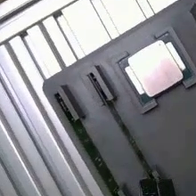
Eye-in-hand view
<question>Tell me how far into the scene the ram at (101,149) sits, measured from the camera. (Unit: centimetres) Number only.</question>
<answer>33.9</answer>
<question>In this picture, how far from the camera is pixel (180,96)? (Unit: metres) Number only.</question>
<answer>0.326</answer>
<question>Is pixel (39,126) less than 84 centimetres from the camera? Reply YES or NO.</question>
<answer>YES.</answer>
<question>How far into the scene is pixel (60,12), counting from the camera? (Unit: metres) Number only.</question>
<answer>0.352</answer>
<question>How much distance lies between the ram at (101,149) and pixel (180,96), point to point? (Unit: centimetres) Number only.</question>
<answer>9.0</answer>
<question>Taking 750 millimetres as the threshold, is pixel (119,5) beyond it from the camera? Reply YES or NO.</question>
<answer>NO.</answer>
